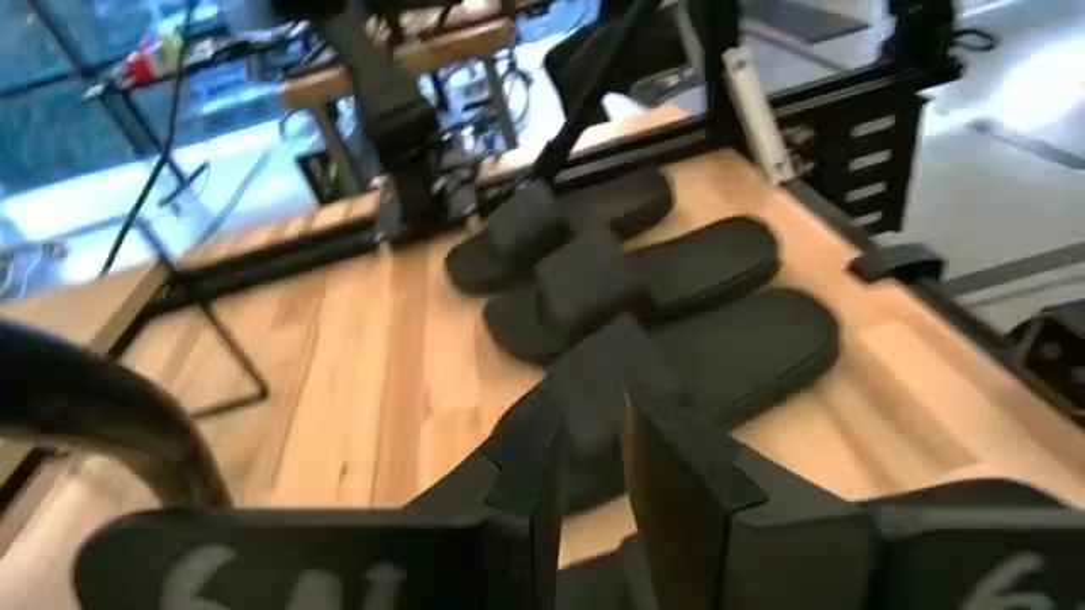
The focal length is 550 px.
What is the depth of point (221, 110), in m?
3.98
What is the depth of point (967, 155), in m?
2.11
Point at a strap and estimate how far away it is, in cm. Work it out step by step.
Location: (594, 287)
Opposite edges: (543, 311), (625, 259)
Span in pixels = √((625 - 543)² + (311 - 259)²) = 97 px
Real span ≈ 7.3 cm
Depth = focal length × real span / span in pixels = 550 × 7.3 / 97 = 41.4 cm
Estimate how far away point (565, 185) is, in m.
0.65
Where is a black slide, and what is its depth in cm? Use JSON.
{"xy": [536, 221], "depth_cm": 49.1}
